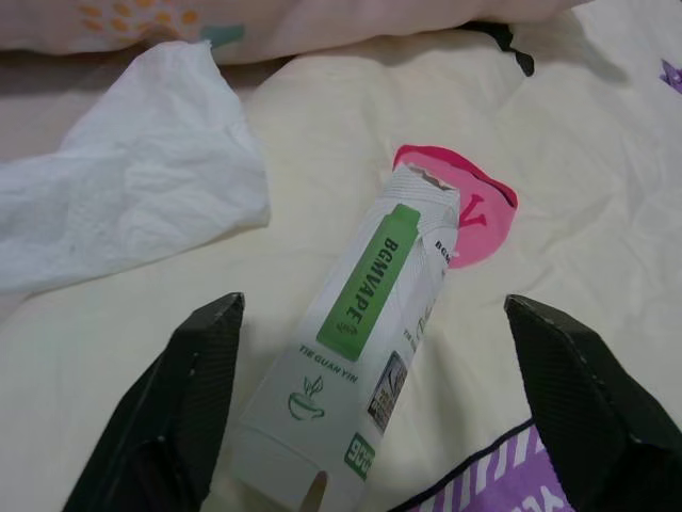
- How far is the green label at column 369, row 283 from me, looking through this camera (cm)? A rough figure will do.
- 16 cm
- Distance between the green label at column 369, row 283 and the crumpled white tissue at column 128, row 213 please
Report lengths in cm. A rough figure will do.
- 9 cm
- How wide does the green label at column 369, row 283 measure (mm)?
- 15 mm
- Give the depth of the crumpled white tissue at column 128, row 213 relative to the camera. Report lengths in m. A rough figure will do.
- 0.15 m
